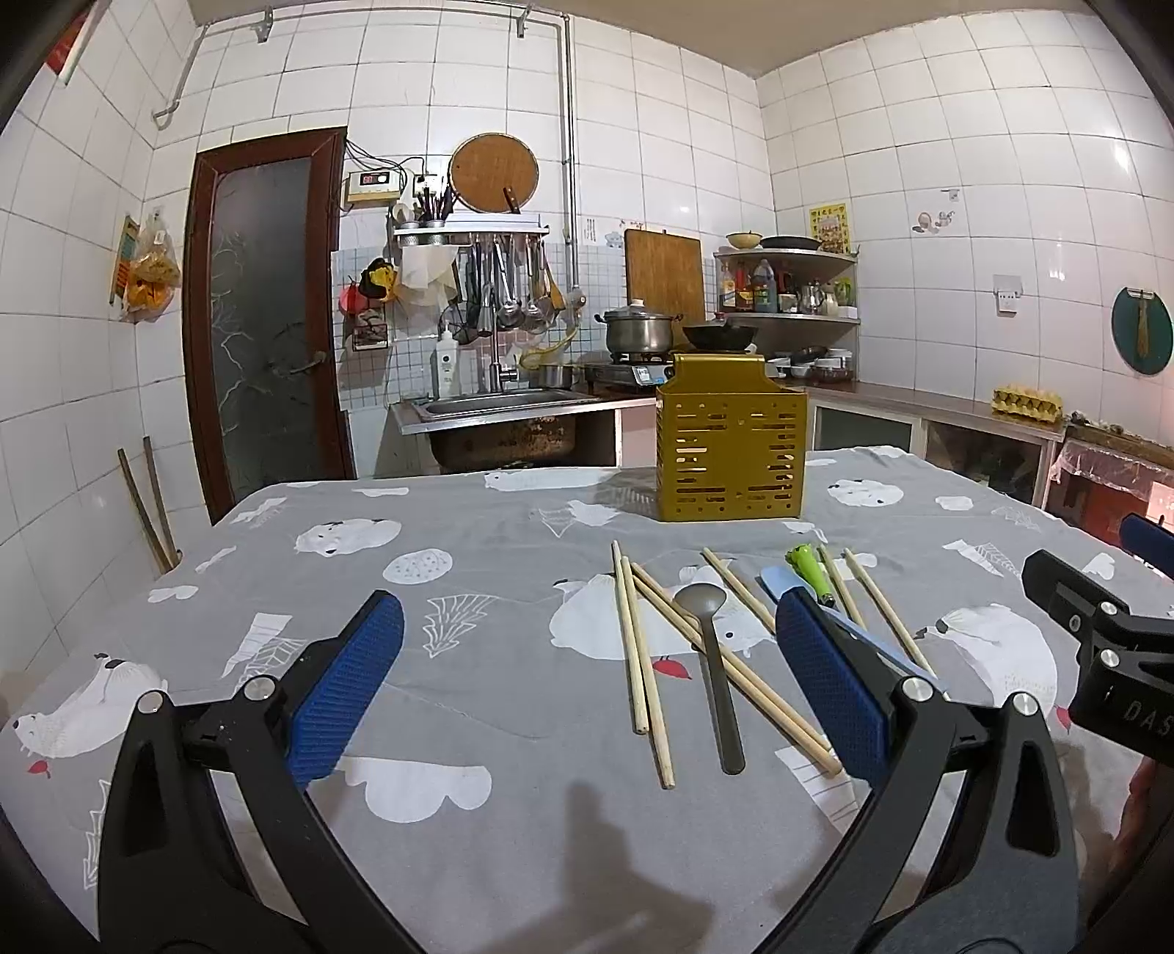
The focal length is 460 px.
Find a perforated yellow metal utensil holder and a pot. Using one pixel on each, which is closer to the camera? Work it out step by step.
Perforated yellow metal utensil holder: pixel (731, 432), depth ≈ 42.5 cm
Pot: pixel (633, 329), depth ≈ 152.0 cm
Depths: 42.5 < 152.0
Closer: perforated yellow metal utensil holder
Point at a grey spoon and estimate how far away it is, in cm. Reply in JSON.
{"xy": [703, 601], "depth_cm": 29.2}
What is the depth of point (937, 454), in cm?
125.3
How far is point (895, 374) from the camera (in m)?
1.78
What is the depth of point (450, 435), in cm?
122.2
